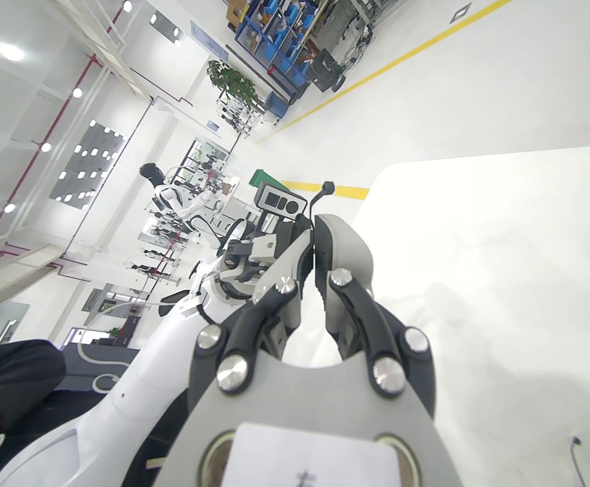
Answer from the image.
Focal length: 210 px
**Question:** what is distance of pixel <441, 359> to the camera
**Answer:** approx. 0.27 m

**Question:** Pixel <315, 104> and pixel <209, 148>: which is further from the camera?
**Answer:** pixel <209, 148>

**Question:** between pixel <173, 281> and pixel <302, 162> which is further from camera
**Answer:** pixel <173, 281>

